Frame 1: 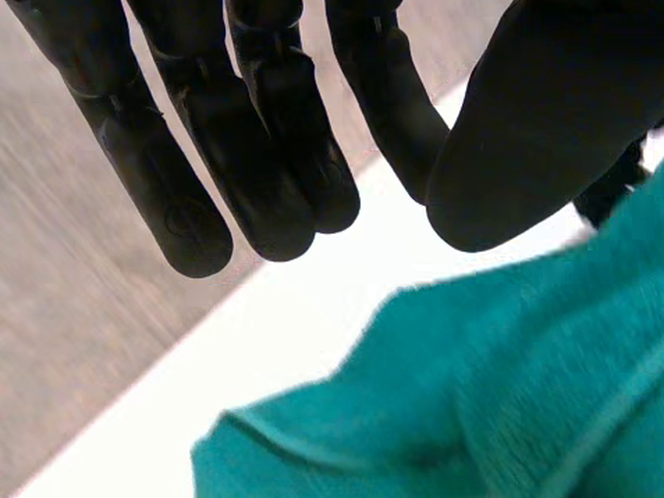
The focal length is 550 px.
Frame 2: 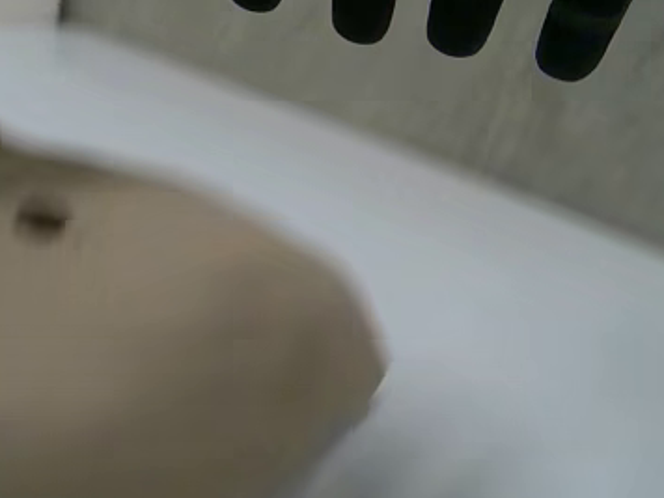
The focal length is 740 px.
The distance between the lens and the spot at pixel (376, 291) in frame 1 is 45 centimetres.
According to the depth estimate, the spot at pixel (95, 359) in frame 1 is 61 centimetres from the camera.
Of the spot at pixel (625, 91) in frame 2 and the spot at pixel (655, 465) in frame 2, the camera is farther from the spot at pixel (625, 91) in frame 2.
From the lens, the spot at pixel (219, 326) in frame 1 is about 62 centimetres away.
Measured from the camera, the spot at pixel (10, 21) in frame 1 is 58 centimetres away.
